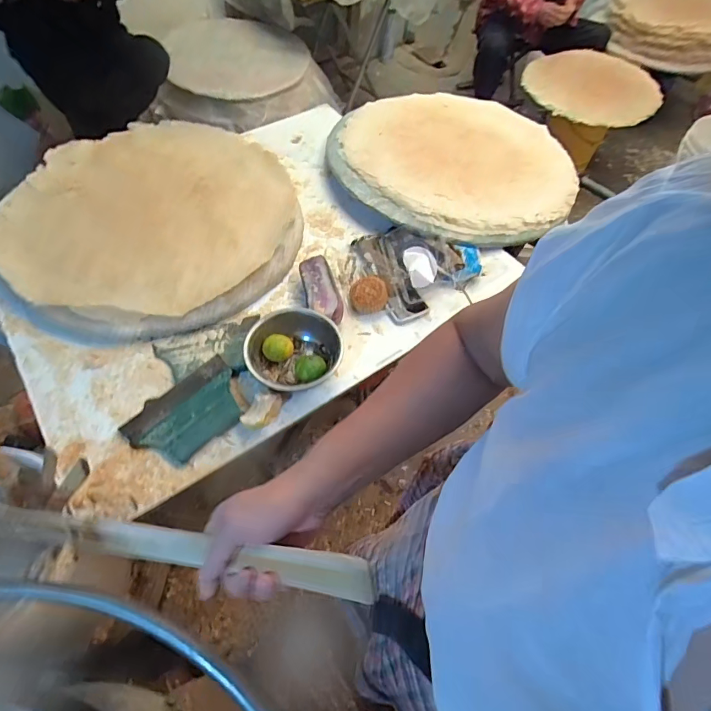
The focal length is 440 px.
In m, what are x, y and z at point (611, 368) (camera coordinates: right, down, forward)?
(0.116, 0.006, 0.198)

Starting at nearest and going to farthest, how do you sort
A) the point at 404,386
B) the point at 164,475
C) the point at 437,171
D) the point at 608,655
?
the point at 608,655 → the point at 404,386 → the point at 164,475 → the point at 437,171

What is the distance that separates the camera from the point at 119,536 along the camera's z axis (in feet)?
1.447

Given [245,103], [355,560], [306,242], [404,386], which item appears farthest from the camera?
[245,103]

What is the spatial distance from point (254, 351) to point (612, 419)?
633 mm

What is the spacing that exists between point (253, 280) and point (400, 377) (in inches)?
22.44

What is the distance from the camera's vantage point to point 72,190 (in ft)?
3.169

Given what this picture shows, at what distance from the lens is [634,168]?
226.3 cm

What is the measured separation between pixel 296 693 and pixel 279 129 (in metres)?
1.426

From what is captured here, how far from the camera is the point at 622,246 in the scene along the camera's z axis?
19.6 centimetres

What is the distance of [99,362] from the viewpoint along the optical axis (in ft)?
2.561

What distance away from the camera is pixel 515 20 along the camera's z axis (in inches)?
78.00

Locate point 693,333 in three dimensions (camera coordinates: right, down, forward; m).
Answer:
(0.136, -0.009, 0.176)

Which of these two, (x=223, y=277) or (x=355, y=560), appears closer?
(x=355, y=560)

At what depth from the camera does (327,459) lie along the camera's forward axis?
0.375m

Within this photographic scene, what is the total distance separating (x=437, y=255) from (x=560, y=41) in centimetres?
200.2

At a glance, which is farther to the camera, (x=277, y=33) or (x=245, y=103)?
(x=277, y=33)

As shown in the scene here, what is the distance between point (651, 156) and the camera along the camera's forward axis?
229.4 centimetres

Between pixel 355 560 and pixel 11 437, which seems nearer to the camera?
pixel 355 560

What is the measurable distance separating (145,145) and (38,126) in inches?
43.64

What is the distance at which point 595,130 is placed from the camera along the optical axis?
6.397 ft

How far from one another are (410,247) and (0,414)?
4.740 ft

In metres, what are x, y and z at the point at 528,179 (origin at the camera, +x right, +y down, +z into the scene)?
(0.457, -0.464, 1.154)
